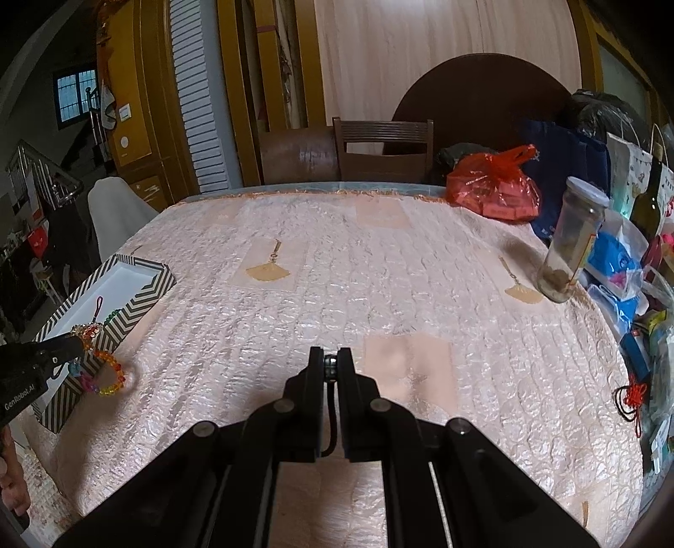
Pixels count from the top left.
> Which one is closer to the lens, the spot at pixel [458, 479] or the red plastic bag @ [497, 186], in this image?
the spot at pixel [458, 479]
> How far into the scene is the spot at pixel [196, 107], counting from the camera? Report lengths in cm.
about 88.9 cm
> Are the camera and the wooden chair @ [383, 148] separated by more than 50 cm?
yes
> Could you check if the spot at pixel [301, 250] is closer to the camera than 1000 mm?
yes
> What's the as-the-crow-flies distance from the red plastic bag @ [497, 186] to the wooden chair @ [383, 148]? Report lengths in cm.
about 79.8 cm
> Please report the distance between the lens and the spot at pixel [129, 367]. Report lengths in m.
about 0.249 m
